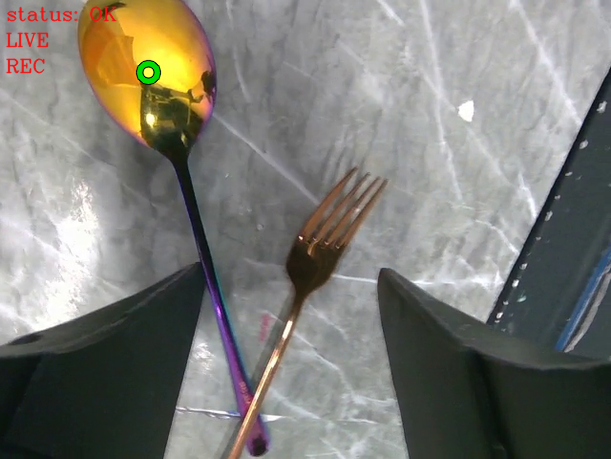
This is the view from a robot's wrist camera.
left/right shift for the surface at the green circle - Left: 4.0 cm.
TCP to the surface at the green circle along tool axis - 2.3 cm.
